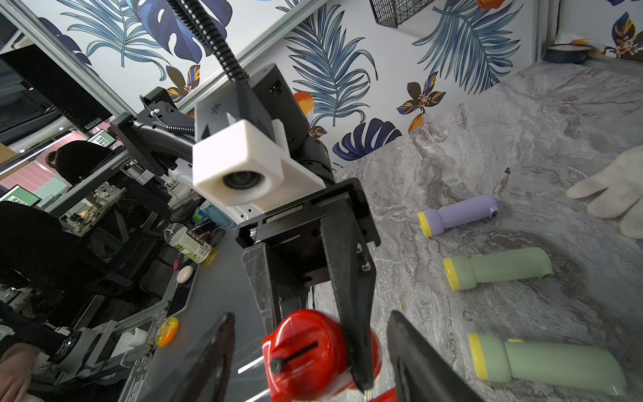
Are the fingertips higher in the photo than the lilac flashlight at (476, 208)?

no

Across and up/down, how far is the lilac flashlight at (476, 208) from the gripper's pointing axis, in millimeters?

282 right, 102 down

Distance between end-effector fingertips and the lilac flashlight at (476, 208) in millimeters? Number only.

409

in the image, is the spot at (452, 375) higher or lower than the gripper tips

lower

